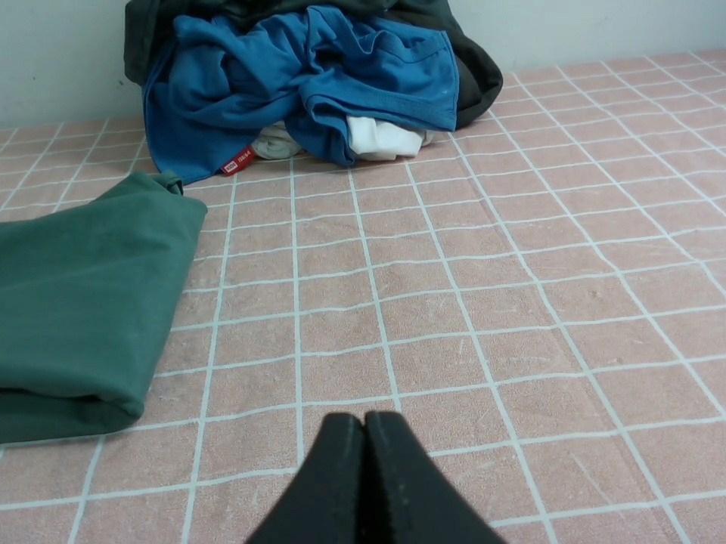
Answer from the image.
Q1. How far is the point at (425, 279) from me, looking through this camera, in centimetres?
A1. 42.3

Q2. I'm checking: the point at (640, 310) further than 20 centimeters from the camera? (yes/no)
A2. Yes.

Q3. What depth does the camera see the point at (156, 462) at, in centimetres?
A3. 31.0

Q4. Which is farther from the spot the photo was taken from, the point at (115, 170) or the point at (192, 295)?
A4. point at (115, 170)

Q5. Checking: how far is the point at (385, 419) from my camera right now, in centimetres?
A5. 11.0

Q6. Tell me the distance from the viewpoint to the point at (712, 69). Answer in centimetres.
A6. 71.5

